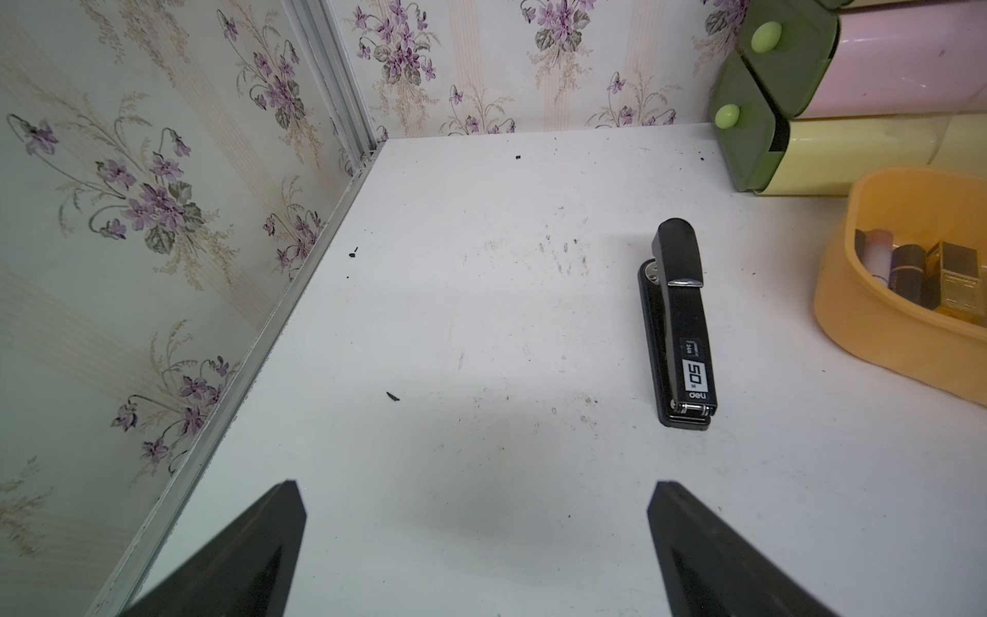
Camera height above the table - 257 mm
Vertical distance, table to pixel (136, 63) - 188 mm
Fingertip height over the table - 152 mm
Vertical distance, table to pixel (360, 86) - 69 mm
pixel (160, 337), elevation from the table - 40 mm
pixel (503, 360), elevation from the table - 0 mm
